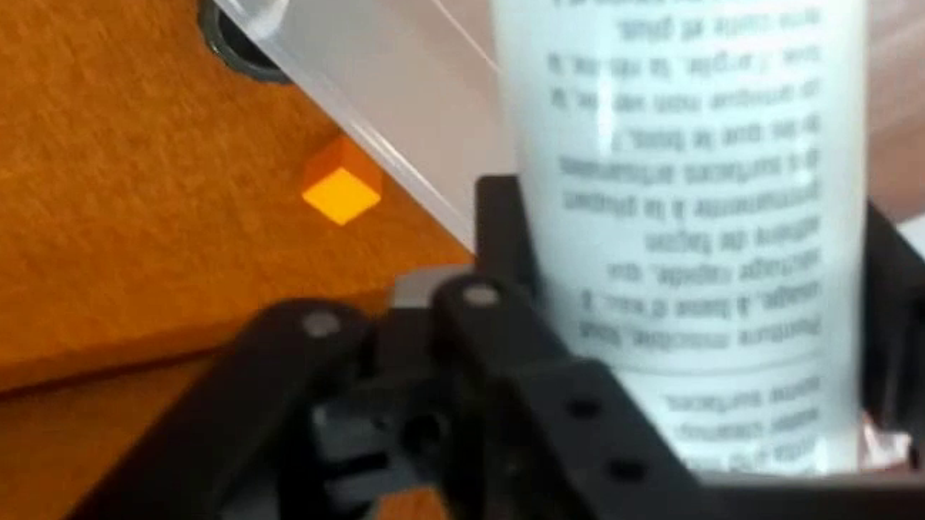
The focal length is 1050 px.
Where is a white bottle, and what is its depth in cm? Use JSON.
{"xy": [677, 30], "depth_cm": 12.3}
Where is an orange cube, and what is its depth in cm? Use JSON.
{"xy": [342, 180], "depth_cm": 49.6}
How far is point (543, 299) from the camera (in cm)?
14.2
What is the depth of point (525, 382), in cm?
10.0
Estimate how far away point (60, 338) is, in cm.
58.6
